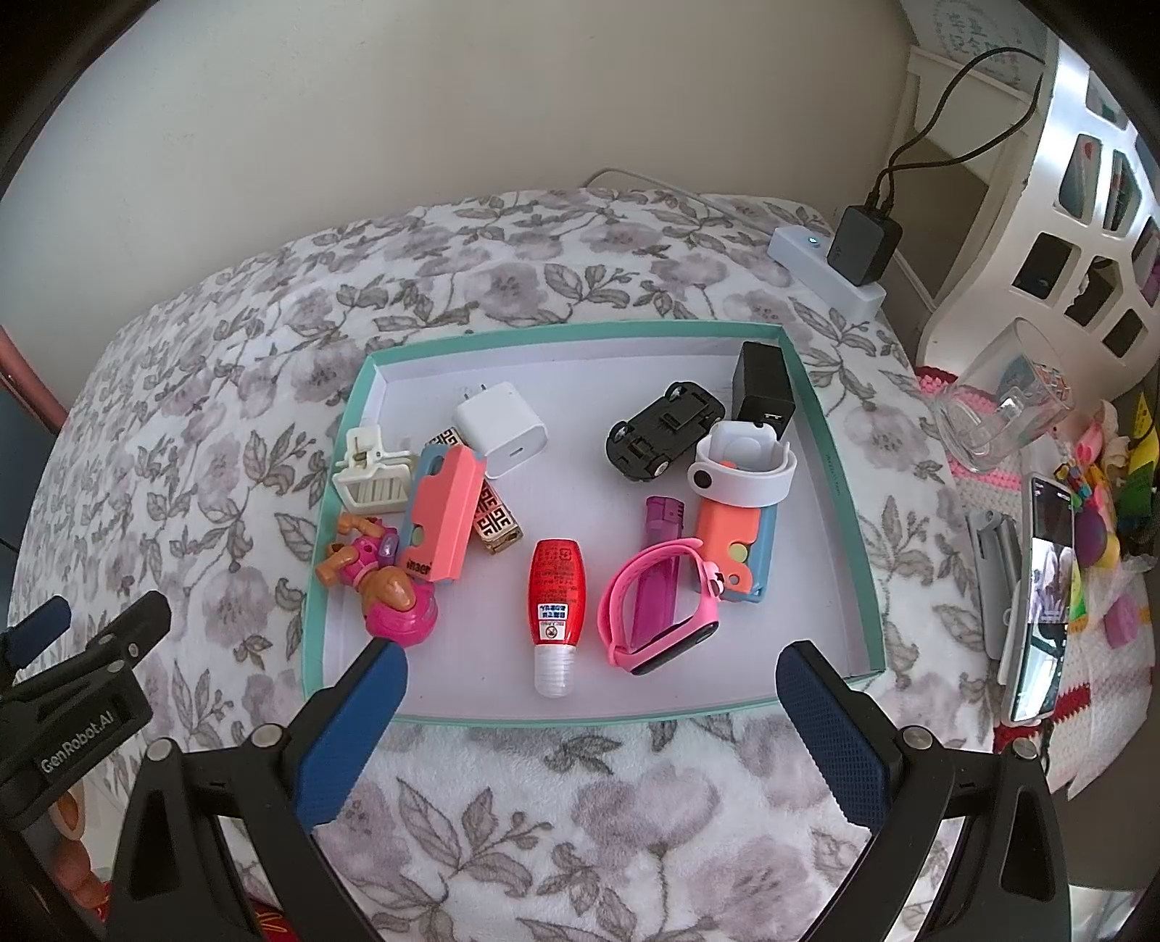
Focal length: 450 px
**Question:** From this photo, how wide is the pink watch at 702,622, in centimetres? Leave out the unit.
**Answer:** 6.3

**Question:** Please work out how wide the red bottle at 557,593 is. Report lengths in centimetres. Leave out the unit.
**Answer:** 2.6

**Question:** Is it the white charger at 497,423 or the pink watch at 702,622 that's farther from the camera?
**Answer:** white charger

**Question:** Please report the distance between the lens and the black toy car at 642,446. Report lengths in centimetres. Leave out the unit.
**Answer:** 23.9

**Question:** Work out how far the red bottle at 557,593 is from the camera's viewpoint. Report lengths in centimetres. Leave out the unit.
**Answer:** 20.8

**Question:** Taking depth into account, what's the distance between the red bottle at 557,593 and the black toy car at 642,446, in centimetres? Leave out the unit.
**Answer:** 9.1

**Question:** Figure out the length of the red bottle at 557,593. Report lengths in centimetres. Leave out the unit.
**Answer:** 7.6

